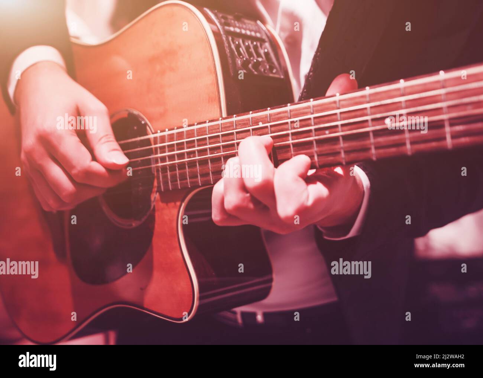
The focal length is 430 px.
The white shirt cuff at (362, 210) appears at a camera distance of 34.7 cm.
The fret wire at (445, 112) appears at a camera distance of 25.7 cm.
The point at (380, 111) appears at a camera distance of 27.4 cm.
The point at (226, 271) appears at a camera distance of 38.3 cm.
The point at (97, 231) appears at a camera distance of 41.5 cm.
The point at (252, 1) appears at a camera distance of 43.2 cm.
